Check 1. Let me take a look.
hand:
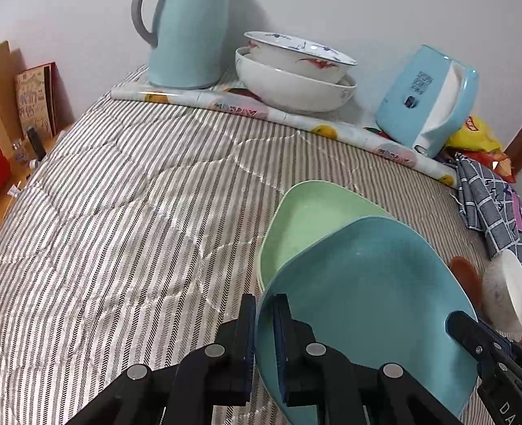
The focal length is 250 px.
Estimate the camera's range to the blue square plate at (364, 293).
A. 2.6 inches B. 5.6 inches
B
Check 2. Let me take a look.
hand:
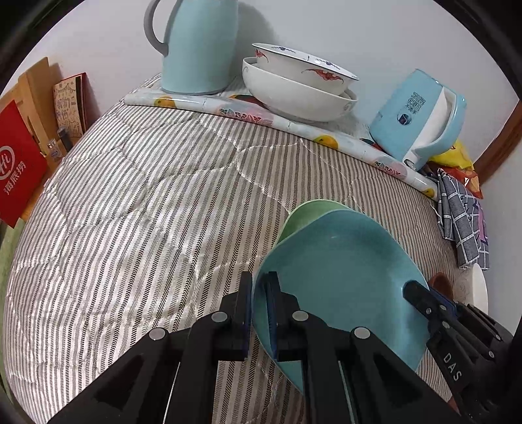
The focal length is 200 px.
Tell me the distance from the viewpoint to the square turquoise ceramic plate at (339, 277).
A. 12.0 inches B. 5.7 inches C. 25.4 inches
B
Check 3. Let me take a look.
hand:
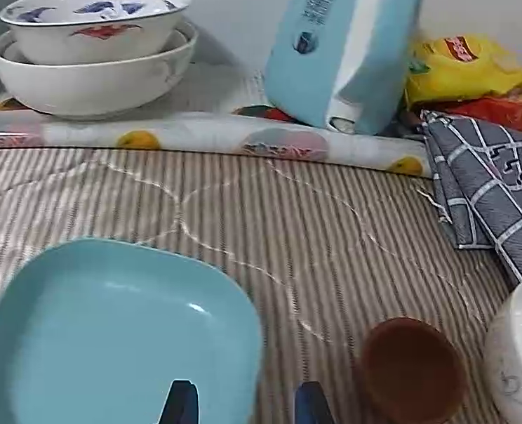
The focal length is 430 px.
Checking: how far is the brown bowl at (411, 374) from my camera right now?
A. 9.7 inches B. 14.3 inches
A
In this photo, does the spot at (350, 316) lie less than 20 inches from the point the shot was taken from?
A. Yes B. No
A
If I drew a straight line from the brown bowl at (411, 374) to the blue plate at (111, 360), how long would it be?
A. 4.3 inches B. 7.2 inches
B
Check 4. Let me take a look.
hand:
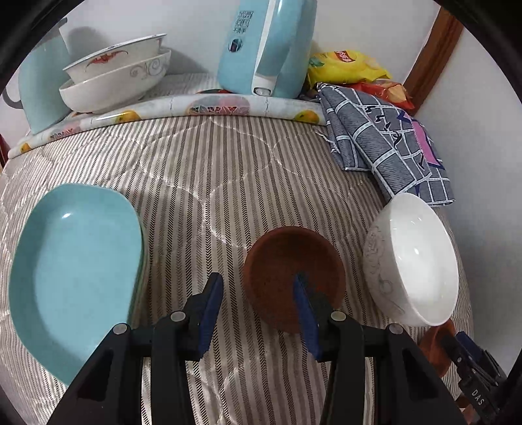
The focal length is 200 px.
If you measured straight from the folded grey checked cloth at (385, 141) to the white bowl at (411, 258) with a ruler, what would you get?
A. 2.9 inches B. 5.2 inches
B
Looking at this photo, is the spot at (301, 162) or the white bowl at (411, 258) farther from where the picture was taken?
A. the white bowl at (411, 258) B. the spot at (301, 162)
B
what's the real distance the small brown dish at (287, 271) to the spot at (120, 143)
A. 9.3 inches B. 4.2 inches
A
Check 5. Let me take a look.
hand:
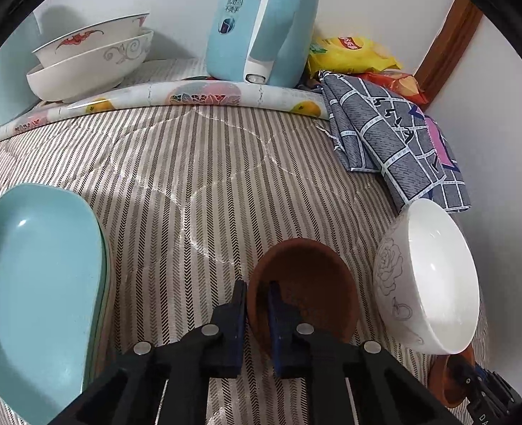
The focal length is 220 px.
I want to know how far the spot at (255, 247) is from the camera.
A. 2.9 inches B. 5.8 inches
B
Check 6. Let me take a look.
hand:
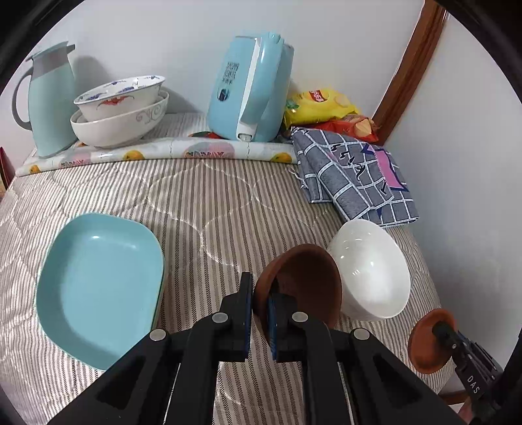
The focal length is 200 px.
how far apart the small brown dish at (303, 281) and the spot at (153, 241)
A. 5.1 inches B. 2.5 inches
A
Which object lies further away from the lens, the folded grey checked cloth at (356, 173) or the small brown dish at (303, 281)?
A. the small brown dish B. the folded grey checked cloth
B
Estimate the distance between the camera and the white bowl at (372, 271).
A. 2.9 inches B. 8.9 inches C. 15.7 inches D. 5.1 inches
B
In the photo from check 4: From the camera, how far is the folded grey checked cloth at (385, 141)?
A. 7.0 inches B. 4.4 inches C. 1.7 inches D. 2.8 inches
A
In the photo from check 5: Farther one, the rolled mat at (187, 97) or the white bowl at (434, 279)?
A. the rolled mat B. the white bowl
A
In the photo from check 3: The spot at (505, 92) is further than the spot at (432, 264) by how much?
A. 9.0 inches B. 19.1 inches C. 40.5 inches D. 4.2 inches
D
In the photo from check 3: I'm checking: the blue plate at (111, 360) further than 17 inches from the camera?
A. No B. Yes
A
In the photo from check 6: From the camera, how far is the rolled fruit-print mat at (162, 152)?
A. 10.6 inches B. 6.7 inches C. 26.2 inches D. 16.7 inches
A
